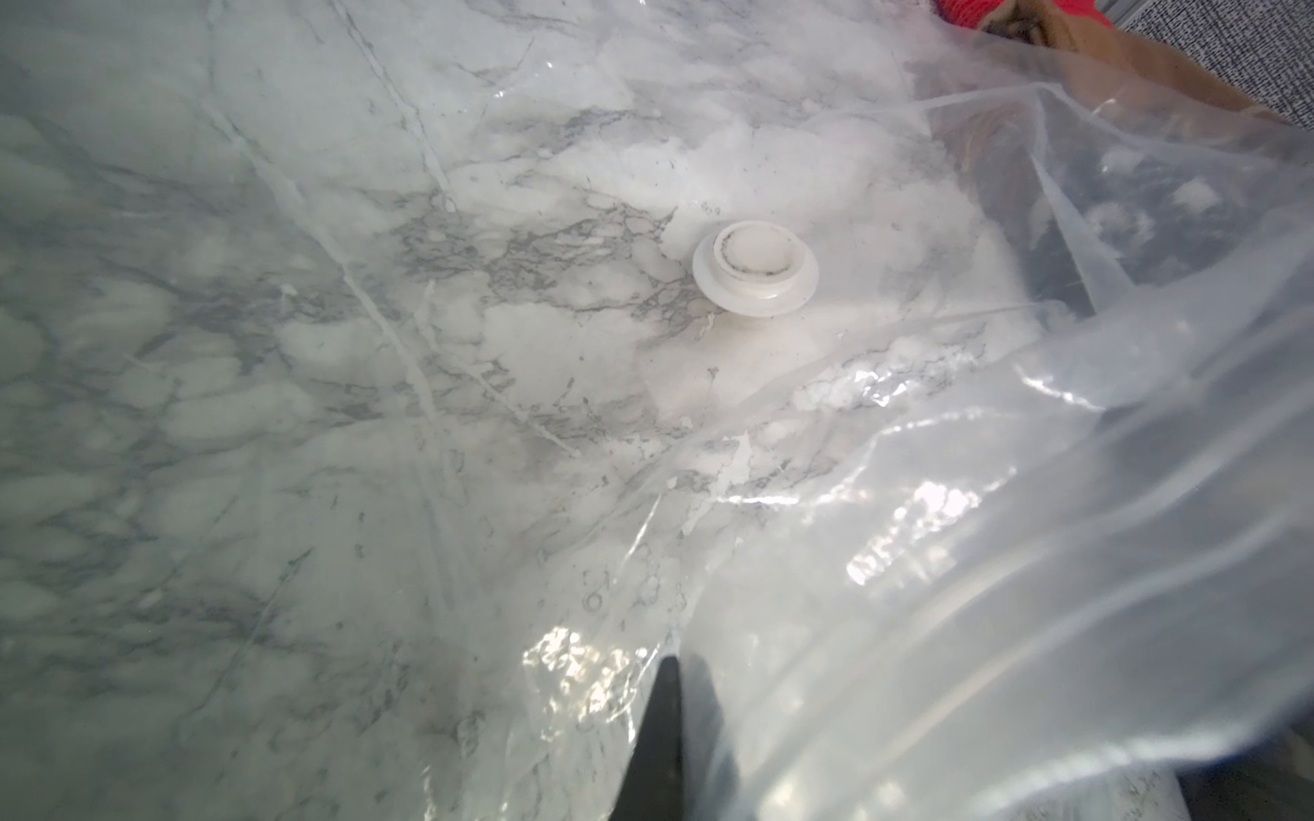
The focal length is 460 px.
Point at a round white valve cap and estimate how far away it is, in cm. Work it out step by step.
Pixel: (755, 266)
Endpoints: (755, 221), (755, 316)
Apparent span = 316 - 221 = 95 px
Real span: about 4.4 cm
Distance = focal length * real span / apparent span = 460 * 4.4 / 95 = 21.3 cm
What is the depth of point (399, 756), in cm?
11.8
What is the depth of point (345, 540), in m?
0.128
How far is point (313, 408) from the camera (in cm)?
13.5
